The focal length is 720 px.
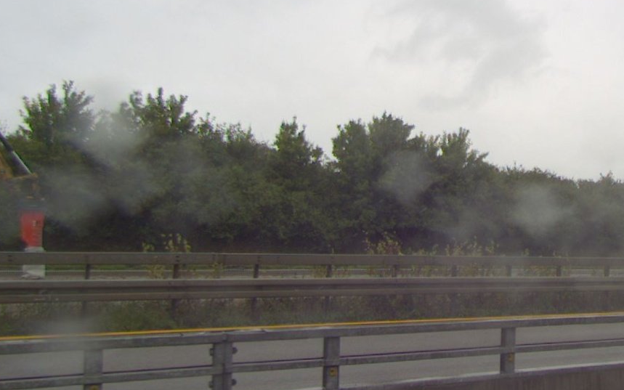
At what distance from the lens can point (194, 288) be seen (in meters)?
12.1

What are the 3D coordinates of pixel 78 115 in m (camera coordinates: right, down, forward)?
(-10.68, -3.51, 36.44)

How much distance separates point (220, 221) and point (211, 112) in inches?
232

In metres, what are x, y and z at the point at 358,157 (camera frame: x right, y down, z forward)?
(2.57, -1.93, 38.91)

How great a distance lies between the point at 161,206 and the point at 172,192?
184 centimetres

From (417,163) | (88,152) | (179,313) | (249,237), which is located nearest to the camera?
(179,313)

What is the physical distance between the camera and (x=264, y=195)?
1465 inches

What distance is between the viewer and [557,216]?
43.2m

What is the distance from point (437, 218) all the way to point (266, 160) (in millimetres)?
10033

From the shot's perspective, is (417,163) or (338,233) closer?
(338,233)

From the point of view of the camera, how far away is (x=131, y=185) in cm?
3549

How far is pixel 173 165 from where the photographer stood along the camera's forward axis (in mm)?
36796

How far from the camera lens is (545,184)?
1756 inches

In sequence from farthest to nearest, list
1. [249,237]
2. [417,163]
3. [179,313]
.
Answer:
[417,163]
[249,237]
[179,313]

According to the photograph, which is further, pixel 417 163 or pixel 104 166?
pixel 417 163

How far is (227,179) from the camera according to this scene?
37.1m

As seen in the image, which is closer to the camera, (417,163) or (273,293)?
(273,293)

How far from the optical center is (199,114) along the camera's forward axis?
39117 mm

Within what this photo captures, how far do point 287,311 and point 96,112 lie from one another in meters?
26.3

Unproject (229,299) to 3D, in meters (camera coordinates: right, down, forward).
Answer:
(-1.38, 1.76, 12.88)

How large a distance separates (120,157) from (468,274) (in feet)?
85.1

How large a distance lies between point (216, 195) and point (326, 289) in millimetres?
24362

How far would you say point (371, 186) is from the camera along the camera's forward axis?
131 ft
